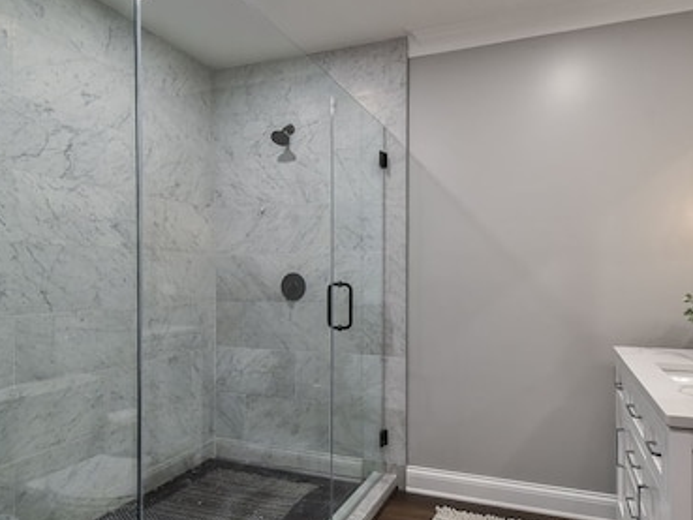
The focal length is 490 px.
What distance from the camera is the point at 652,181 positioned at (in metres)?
2.36

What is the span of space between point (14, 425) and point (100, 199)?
0.96 metres

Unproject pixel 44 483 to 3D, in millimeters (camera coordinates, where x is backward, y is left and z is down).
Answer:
(-1956, 1211, 906)

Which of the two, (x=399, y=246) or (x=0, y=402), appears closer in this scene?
(x=0, y=402)

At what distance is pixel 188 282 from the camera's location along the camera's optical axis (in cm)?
259

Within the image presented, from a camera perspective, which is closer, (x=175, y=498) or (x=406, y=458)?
(x=175, y=498)

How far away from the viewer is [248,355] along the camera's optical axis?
8.81ft

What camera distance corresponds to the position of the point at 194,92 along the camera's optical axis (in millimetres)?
2585

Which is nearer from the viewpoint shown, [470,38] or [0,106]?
[0,106]

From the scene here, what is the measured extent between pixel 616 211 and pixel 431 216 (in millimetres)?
961

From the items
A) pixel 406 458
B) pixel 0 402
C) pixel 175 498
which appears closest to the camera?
pixel 0 402

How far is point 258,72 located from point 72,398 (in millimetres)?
1787

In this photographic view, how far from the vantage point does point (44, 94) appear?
81.3 inches

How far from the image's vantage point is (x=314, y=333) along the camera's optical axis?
2563 mm

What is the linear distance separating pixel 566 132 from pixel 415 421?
1796 mm

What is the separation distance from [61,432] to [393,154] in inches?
84.9

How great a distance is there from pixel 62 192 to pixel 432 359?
2.01 meters

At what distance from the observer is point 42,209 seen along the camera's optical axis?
81.4 inches

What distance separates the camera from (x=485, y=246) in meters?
2.66

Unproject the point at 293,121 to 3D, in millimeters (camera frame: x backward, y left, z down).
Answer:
(-2591, 267, -715)

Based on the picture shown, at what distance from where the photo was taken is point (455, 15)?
8.63ft

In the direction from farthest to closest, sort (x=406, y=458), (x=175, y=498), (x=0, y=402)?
(x=406, y=458), (x=175, y=498), (x=0, y=402)

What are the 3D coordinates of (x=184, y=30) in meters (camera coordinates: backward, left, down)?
(-2.43, 0.77, -1.09)
